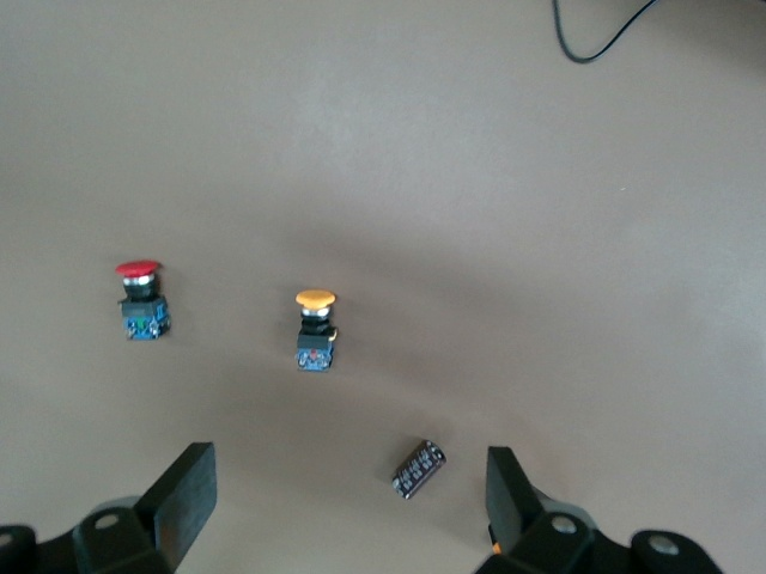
Nudge the yellow button at pixel (315, 299) a little rightward in the picture: are the red button at pixel (132, 269) and the yellow button at pixel (315, 299) then further apart or closer together?
Answer:
Further apart.
Sweeping your gaze from the left side of the picture, which of the yellow button at pixel (315, 299) or the red button at pixel (132, 269) would you notice later?
Answer:
The yellow button.
